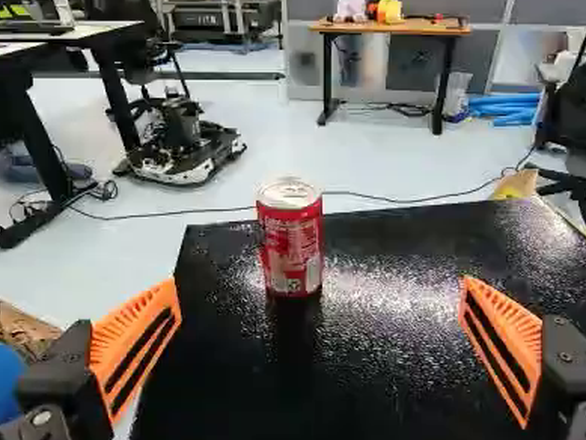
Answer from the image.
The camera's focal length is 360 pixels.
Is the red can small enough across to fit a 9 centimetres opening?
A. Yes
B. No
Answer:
A
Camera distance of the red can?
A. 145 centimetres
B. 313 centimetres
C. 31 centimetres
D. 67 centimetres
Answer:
C
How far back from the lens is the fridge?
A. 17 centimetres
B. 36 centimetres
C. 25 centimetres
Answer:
C
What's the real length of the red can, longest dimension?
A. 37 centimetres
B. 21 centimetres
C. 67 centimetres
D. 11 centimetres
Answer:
D
